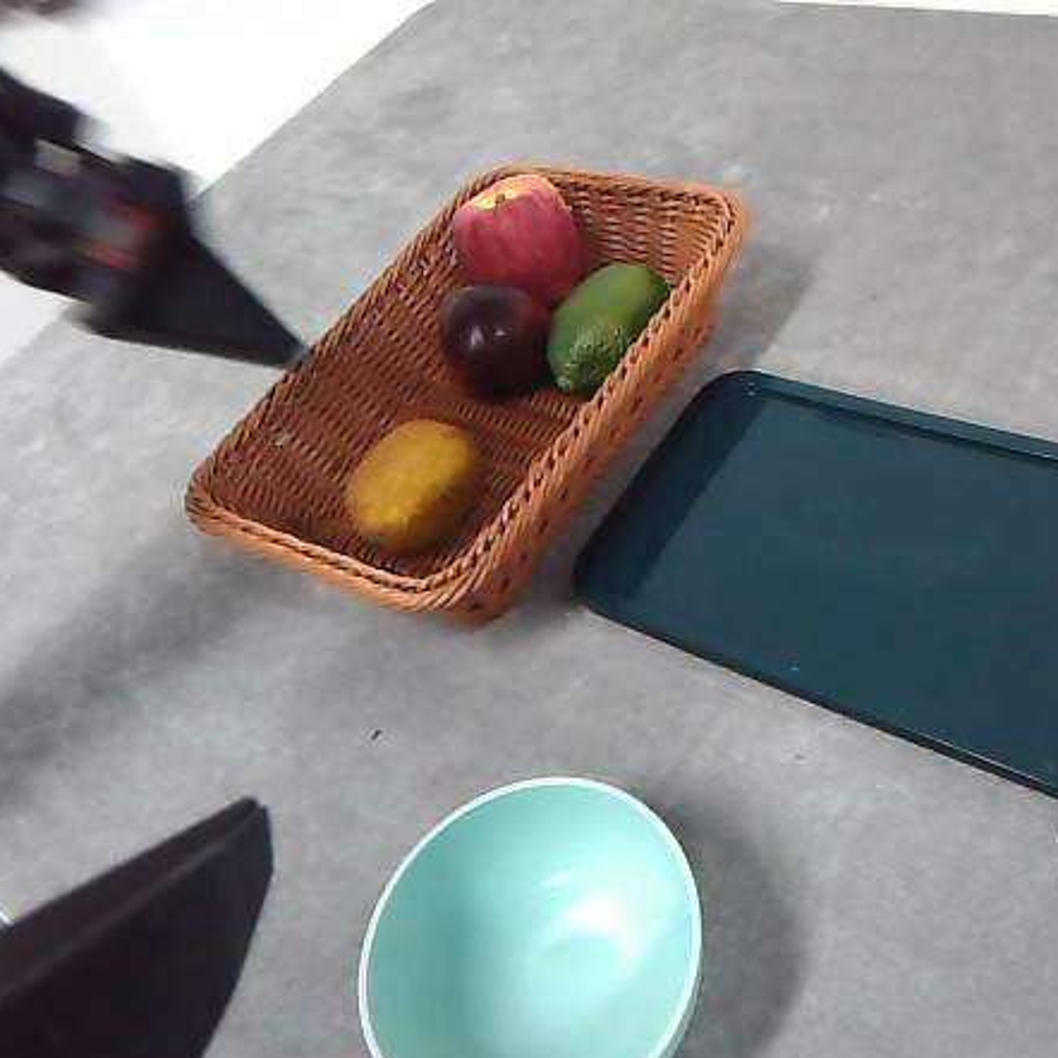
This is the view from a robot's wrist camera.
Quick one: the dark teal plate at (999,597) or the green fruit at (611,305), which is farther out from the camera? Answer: The green fruit is more distant.
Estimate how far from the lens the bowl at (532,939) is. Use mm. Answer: Somewhere near 412 millimeters.
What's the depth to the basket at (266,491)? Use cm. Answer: Somewhere near 56.2 centimeters.
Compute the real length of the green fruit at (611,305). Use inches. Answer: 2.9 inches.
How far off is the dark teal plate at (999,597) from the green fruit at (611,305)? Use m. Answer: My estimate is 0.241 meters.
